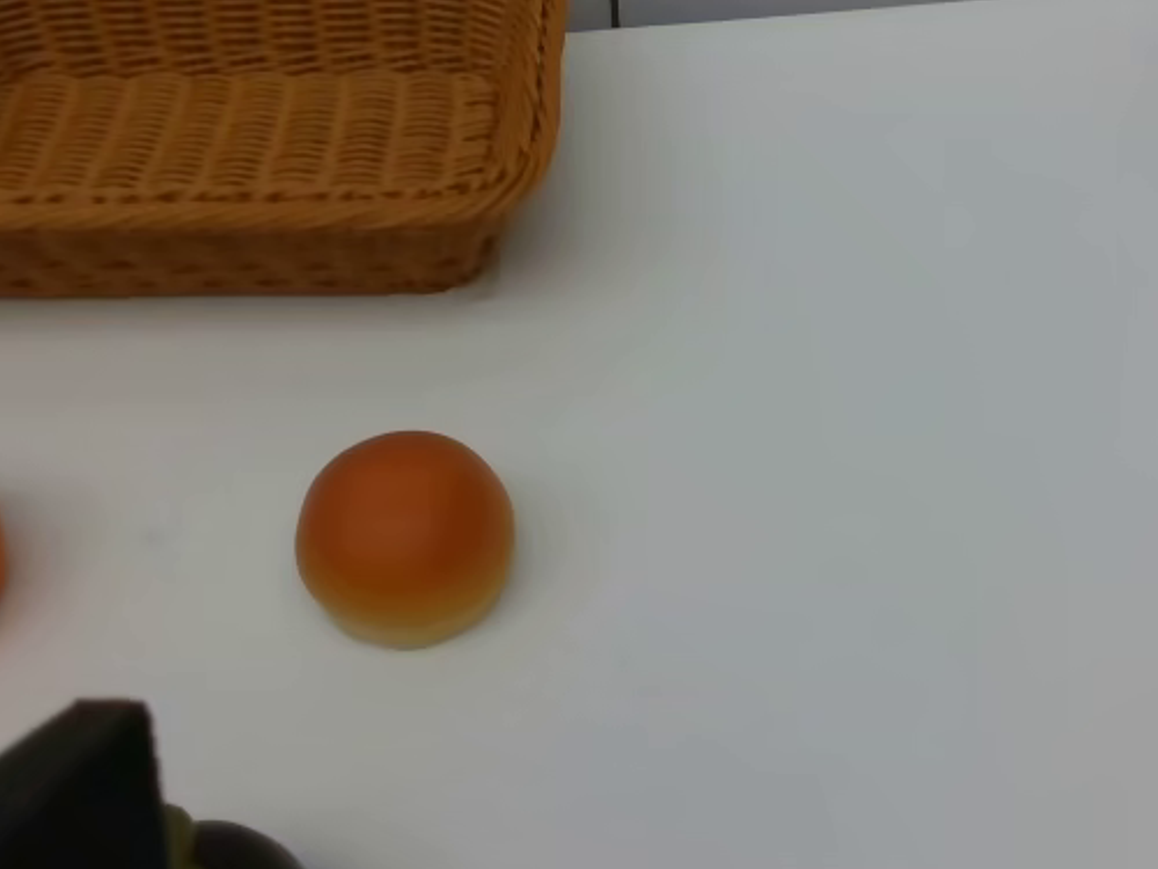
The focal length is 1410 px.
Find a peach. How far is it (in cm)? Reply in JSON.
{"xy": [404, 536], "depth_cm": 41.2}
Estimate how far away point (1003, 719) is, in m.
0.42
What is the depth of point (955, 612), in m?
0.45
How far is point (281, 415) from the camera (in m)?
0.51
